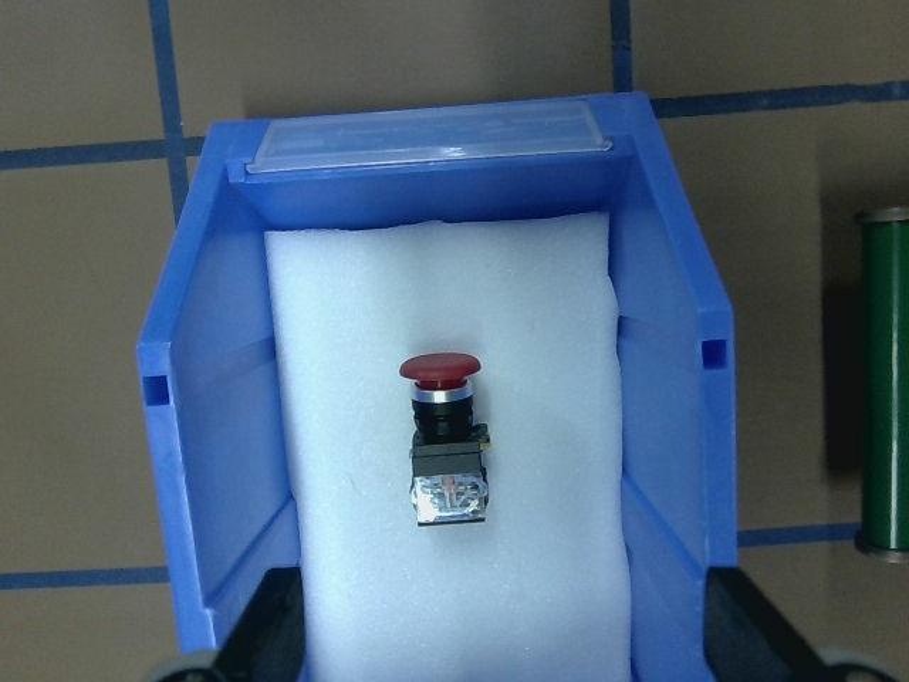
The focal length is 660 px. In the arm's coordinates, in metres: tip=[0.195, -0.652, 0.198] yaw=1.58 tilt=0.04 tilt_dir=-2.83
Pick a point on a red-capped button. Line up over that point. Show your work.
Red-capped button: at (436, 370)
Spot straight below the gripper: (491, 442)
Gap right in the image ~ -0.024 m
Gap up in the image ~ 0.036 m
Image right, in the arm's axes = (cos(yaw), sin(yaw)) = (cos(1.58), sin(1.58)) = (-0.009, 1.000)
Image up, in the arm's axes = (-sin(yaw), cos(yaw)) = (-1.000, -0.009)
Move = gap right * image right + gap up * image up = -0.024 * (-0.009, 1.000) + 0.036 * (-1.000, -0.009) = (-0.036, -0.024) m
Goal = tip + move = (0.195, -0.652) + (-0.036, -0.024) = (0.159, -0.676) m
Distance to move = sqrt((-0.036)**2 + (-0.024)**2) = 0.043 m
Lined up before the move (within 0.02 m)? 0.043 >= 0.02, so no
